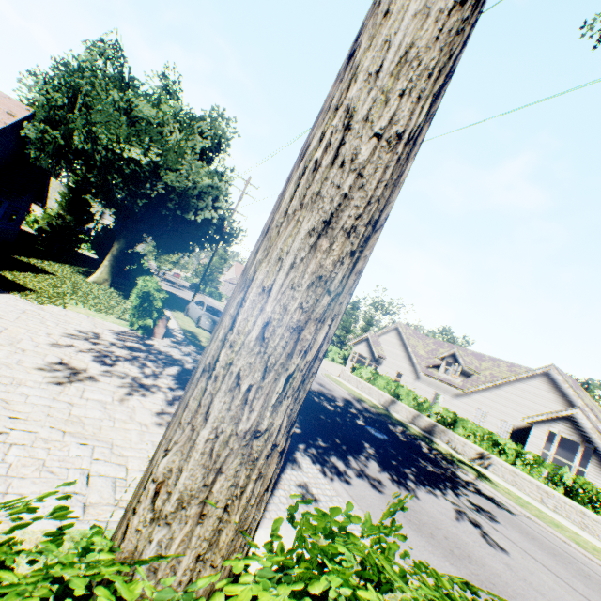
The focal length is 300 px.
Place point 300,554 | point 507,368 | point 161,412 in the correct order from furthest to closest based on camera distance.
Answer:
point 507,368 → point 161,412 → point 300,554

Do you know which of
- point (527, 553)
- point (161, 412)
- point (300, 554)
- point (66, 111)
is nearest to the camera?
point (300, 554)

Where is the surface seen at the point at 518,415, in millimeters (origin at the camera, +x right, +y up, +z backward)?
(16870, -8888, -23219)

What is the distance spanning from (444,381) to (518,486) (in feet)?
49.7

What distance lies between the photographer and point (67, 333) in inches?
342

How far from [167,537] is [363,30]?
6.84 ft

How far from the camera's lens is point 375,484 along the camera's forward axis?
7.72m

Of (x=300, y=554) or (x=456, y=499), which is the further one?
(x=456, y=499)

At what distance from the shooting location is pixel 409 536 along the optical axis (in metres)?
5.99

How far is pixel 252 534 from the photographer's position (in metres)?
1.26

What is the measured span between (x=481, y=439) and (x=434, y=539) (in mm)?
12591

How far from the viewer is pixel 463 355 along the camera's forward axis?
28594mm

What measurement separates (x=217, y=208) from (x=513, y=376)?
25.8 m

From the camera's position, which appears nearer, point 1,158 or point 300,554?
point 300,554

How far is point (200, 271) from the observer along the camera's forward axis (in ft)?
228

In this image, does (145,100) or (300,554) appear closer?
(300,554)

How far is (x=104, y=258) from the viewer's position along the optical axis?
2595 cm

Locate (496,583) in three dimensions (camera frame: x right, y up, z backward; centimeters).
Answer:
(371, -537, -570)

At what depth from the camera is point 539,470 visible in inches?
549

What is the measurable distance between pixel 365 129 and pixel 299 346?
862 mm

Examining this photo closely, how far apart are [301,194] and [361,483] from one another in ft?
26.5

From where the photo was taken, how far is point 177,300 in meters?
29.7

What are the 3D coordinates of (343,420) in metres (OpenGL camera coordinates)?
(1.80, -5.03, -12.63)
